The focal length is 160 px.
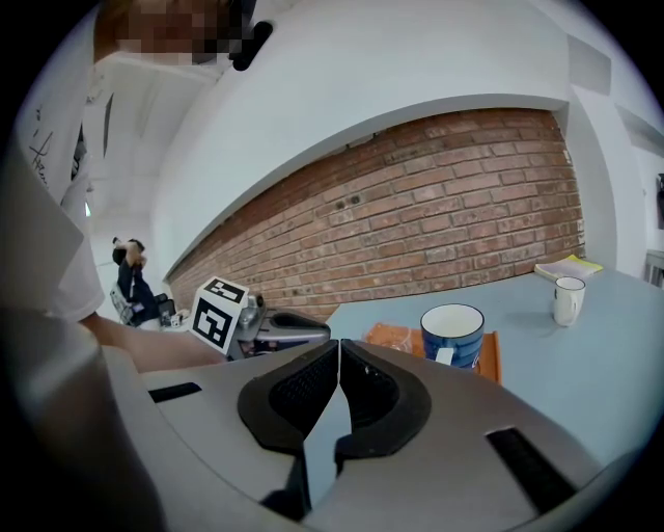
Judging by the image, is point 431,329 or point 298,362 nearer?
point 298,362

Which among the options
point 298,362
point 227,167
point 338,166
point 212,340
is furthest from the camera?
point 227,167

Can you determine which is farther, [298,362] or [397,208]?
[397,208]

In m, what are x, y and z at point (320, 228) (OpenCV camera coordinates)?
(-0.084, -0.174, 0.707)

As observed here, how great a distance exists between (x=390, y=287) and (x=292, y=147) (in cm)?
70.0

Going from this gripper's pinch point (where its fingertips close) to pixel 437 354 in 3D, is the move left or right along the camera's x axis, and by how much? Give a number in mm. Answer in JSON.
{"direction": "right", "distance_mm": 112}

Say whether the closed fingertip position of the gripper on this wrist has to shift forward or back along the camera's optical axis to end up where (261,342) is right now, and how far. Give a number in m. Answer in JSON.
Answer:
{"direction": "forward", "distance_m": 0.070}

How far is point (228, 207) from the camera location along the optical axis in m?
0.77

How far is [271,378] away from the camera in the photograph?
5.9 centimetres

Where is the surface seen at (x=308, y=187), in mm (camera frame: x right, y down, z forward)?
(-139, -366, 681)

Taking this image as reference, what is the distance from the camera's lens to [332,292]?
755 mm

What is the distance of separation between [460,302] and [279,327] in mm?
539

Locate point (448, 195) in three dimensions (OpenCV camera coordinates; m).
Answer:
(0.400, -0.255, 0.474)

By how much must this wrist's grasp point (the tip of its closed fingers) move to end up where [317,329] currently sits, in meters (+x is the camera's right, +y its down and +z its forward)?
(-0.023, 0.041, 0.113)

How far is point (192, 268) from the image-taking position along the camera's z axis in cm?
149.5

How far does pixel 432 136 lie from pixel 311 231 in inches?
25.33

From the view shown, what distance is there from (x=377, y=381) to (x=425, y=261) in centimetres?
58.9

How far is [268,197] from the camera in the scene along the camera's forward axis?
2.587 ft

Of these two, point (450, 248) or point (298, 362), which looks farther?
point (450, 248)

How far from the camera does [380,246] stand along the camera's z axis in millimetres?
618

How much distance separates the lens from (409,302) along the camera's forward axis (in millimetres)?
564

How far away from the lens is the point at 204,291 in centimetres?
15.5

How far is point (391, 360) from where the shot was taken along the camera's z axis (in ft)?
0.26

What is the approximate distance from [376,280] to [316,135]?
61.5 cm

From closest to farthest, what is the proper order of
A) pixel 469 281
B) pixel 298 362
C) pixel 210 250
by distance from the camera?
pixel 298 362 → pixel 469 281 → pixel 210 250

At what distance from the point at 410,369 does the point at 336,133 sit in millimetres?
642

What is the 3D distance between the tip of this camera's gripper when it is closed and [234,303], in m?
0.14
